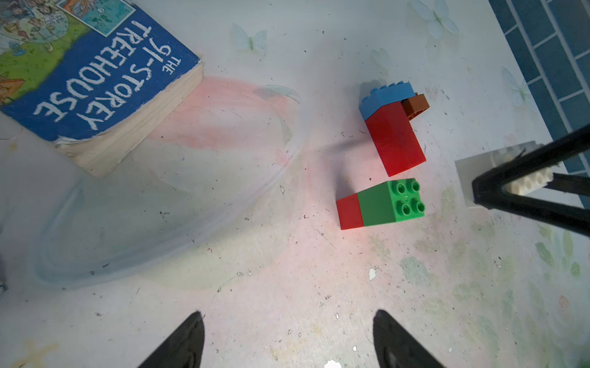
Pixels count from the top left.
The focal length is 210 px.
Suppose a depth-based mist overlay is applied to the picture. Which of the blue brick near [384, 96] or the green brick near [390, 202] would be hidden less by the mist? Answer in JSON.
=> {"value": "the green brick"}
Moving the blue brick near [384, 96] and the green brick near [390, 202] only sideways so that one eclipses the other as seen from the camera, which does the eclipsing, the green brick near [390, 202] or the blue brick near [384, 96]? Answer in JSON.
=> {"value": "the green brick"}
